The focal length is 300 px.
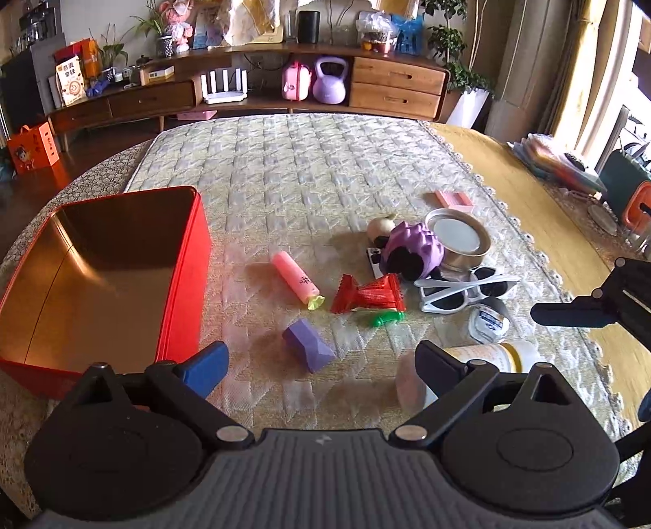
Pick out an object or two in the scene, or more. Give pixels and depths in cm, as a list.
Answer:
- red packet (368, 295): 23.3 cm
- red tin box (185, 293): 19.6 cm
- round tin (458, 240): 28.8 cm
- small round container (488, 324): 22.6 cm
- low wooden sideboard (391, 81): 133.7 cm
- purple toy (413, 248): 24.5 cm

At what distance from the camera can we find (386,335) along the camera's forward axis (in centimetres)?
23.5

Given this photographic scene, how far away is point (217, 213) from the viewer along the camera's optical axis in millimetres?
320

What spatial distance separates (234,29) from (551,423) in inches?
74.77

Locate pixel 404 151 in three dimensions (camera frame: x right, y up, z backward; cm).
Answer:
(13.2, 19.1, -45.1)

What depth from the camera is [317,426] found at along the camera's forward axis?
0.18m

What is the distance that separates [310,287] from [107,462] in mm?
207

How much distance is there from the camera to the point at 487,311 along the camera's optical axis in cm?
23.6

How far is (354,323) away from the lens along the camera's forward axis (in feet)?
0.79

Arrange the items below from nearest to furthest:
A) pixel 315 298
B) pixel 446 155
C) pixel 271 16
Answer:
pixel 315 298
pixel 446 155
pixel 271 16

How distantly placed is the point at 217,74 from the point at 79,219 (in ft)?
5.27

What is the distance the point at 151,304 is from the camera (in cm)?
23.7

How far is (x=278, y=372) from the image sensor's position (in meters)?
0.21

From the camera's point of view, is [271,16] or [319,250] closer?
[319,250]

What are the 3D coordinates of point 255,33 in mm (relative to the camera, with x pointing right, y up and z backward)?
(-370, 1323, -1284)

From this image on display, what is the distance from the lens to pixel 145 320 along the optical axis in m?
0.23

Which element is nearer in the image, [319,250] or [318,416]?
[318,416]

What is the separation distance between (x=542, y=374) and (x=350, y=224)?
26.3cm
